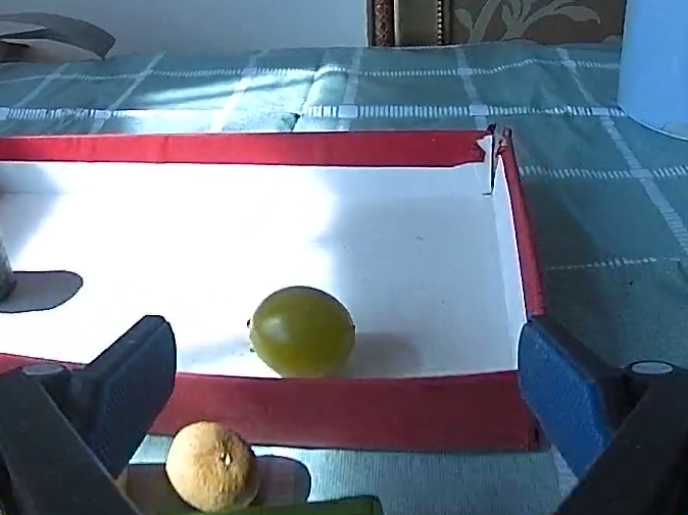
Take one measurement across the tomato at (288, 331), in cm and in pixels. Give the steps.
Physical span ≈ 3.6 cm
Edges: (248, 331), (355, 331)
Span in the image = 355 - 248 = 107 px
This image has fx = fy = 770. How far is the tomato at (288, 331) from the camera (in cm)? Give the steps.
Distance from the camera = focal length · physical span / span in the image = 770 · 3.6 / 107 = 25.9 cm
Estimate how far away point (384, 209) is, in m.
0.385
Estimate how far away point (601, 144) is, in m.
0.475
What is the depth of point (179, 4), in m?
0.816
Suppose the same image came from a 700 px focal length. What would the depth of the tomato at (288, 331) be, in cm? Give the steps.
Distance from the camera = focal length · physical span / span in the image = 700 · 3.6 / 107 = 23.6 cm
